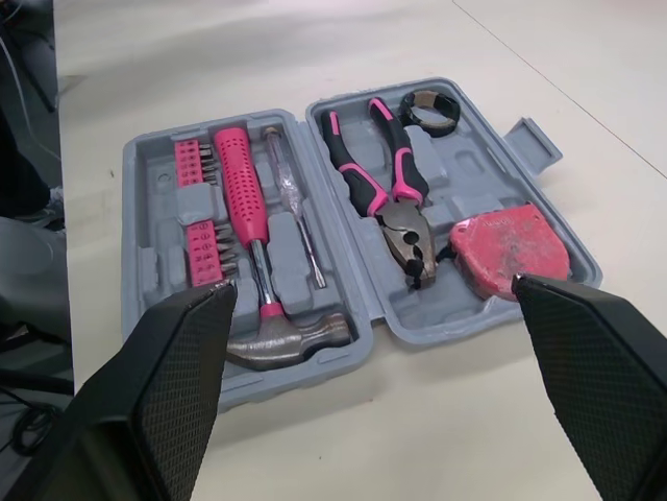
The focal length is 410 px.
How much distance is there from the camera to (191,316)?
0.076m

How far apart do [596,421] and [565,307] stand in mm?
20

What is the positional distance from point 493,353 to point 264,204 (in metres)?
0.158

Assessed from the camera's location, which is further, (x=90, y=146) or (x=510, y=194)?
(x=90, y=146)

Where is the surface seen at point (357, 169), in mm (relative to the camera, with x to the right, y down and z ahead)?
(15, -54, 268)

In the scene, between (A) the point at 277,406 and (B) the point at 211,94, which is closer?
(A) the point at 277,406

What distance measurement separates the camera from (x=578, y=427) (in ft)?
0.252

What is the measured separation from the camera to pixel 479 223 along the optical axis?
237mm

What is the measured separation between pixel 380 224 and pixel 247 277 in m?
0.086

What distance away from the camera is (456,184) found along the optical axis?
268 millimetres

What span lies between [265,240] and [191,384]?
174 mm

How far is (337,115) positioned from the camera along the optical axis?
31.1 centimetres

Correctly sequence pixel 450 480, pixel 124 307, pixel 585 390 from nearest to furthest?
pixel 585 390 < pixel 450 480 < pixel 124 307

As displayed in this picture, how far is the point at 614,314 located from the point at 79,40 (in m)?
0.515

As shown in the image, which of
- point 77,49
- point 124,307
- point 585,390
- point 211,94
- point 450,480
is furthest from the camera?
point 77,49

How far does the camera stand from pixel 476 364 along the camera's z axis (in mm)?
210

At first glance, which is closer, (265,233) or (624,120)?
(265,233)

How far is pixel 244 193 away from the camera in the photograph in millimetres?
256

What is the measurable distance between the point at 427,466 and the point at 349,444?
0.119 ft

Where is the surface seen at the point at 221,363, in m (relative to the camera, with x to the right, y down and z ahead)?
(-0.025, 0.024, 0.091)

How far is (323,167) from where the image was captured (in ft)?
0.897

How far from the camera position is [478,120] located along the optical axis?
0.964 ft

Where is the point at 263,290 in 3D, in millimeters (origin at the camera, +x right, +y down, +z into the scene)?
(-39, 20, 223)
